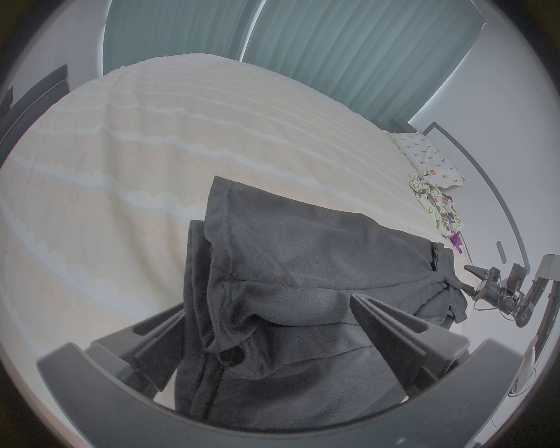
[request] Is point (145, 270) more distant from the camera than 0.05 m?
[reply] Yep
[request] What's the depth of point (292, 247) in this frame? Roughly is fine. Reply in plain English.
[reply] Roughly 0.12 m from the viewpoint.
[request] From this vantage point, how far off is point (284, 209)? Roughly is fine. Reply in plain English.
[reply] Depth: 0.13 m.
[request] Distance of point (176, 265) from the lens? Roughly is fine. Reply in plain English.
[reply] It's 0.08 m away.
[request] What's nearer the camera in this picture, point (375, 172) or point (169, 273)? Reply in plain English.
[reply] Point (169, 273) sits closer.
